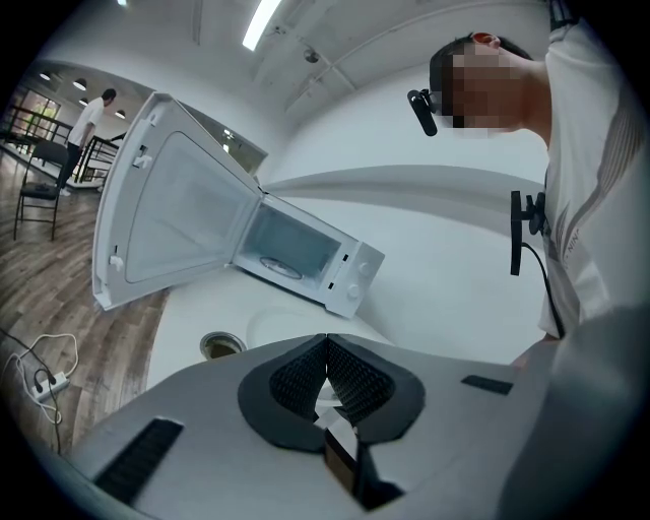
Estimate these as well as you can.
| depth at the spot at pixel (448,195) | 23.3 in |
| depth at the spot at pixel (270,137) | 98.7 in |
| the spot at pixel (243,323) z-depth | 10.0 in |
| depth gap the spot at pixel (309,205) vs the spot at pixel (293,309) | 41.2 in |
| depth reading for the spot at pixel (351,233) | 37.8 in |
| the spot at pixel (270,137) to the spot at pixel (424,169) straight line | 126.7 in |
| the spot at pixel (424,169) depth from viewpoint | 22.6 in |
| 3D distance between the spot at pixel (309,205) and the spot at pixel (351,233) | 27.5 in |
